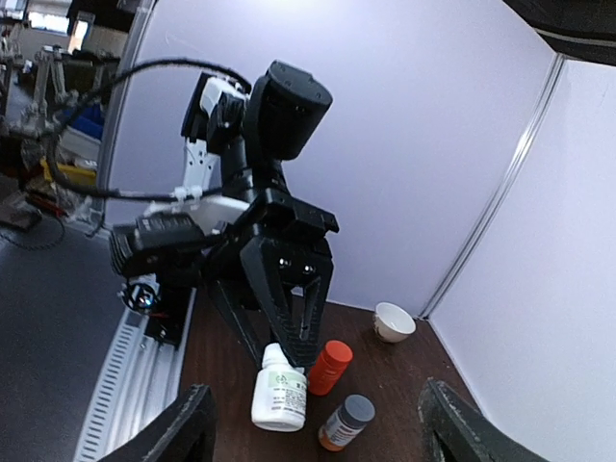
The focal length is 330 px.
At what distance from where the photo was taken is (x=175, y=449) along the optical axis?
60 mm

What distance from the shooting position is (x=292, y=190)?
0.768m

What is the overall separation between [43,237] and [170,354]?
16.73 inches

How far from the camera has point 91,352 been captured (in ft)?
1.392

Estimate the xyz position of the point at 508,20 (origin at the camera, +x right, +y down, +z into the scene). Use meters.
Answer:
(0.517, -0.549, 0.631)

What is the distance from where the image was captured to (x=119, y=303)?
1.786 ft

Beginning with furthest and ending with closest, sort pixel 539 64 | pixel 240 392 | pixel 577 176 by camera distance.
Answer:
pixel 539 64 → pixel 577 176 → pixel 240 392

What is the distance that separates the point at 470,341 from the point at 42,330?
1.007m

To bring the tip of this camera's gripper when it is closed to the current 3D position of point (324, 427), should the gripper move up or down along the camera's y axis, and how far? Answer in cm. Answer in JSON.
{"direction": "down", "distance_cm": 26.6}

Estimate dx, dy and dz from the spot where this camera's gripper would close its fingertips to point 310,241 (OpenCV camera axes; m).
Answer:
(-0.003, -0.046, 0.132)

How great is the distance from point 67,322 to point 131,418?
0.212 meters

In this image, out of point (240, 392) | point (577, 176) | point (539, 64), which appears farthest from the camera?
point (539, 64)

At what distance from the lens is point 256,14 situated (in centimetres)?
56.6

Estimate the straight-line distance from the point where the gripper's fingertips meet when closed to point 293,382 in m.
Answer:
0.082

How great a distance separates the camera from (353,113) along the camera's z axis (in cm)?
70.4

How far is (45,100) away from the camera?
863mm

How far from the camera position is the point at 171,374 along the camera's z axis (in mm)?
472

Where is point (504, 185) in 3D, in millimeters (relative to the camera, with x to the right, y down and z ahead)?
(570, -129, 848)

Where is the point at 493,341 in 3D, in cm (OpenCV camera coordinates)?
(48.0, 29.9, 74.3)

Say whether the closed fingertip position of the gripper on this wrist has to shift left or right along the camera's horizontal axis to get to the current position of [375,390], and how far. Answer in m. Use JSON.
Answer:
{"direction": "right", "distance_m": 0.132}

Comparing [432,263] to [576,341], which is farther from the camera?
[432,263]

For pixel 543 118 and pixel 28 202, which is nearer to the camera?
pixel 28 202

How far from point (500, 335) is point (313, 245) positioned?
754mm

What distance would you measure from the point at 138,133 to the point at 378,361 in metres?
0.760

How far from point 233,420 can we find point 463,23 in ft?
3.152

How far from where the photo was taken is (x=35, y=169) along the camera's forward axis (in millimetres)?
702
